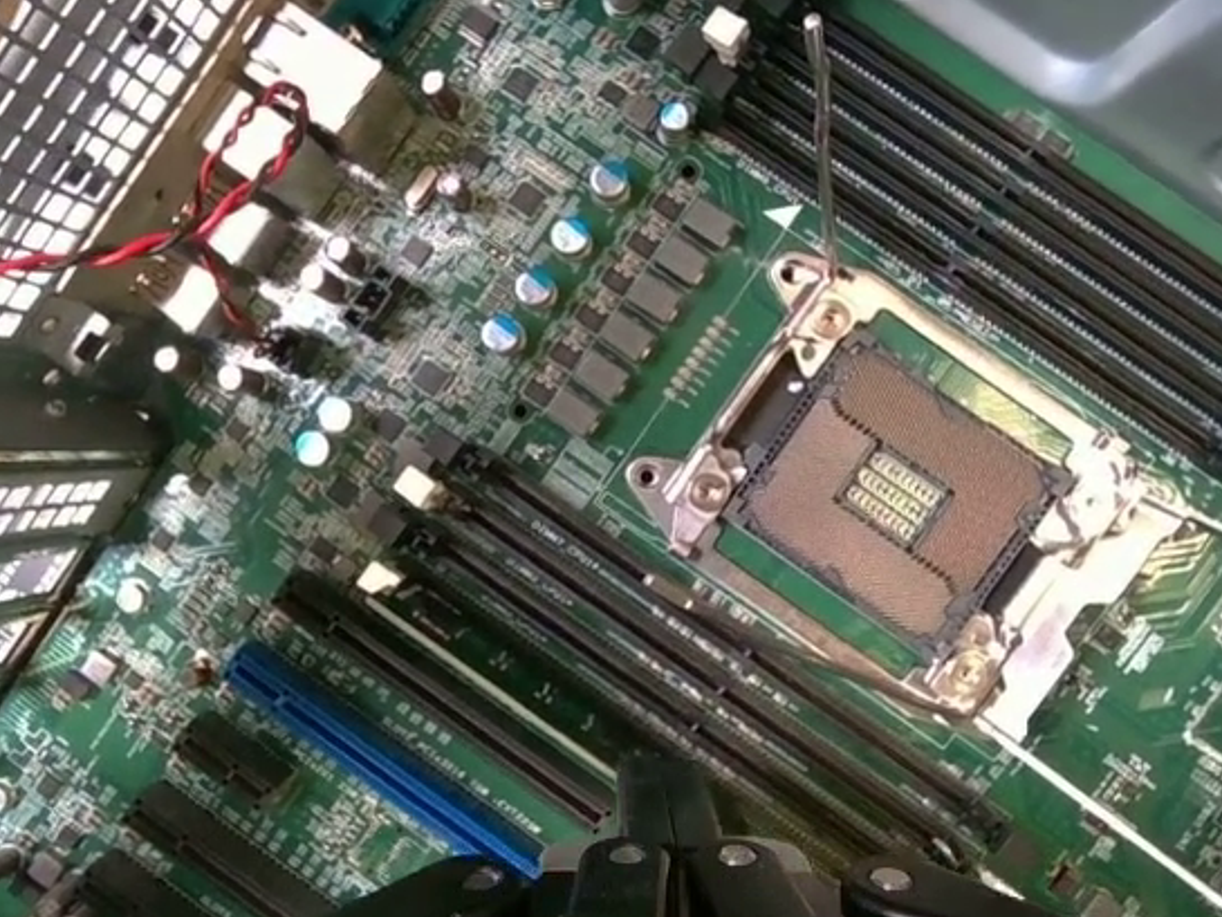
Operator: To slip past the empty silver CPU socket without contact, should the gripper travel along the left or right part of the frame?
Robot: left
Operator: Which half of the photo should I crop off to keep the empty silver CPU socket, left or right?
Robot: left
